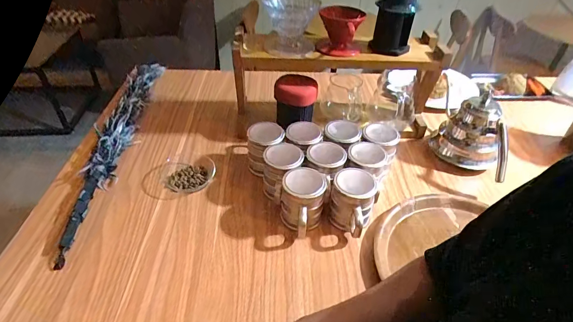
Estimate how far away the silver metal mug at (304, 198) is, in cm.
58.6
